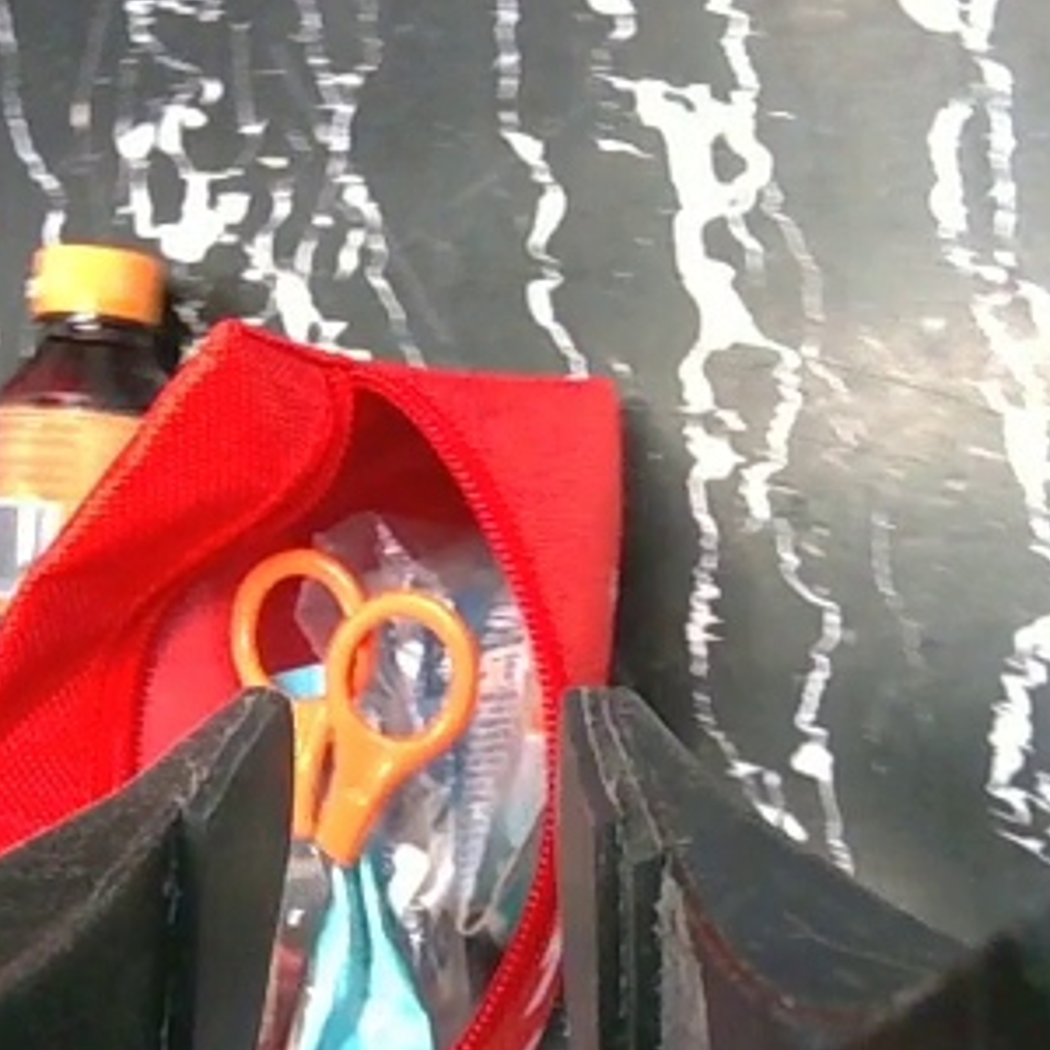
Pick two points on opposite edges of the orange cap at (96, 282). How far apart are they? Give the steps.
Physical size ≈ 2.9 cm
Edges: (33, 278), (163, 287)
Size in the image = √((163 − 33)² + (287 − 278)²) = 130 px
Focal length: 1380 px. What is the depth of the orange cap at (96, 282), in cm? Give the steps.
Depth = focal length × physical size ÷ size in the image = 1380 × 2.9 ÷ 130 = 30.8 cm
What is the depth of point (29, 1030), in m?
0.066
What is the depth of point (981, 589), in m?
0.282
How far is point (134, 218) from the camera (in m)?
0.351
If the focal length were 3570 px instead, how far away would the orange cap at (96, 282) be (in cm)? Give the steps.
Depth = focal length × physical size ÷ size in the image = 3570 × 2.9 ÷ 130 = 79.6 cm
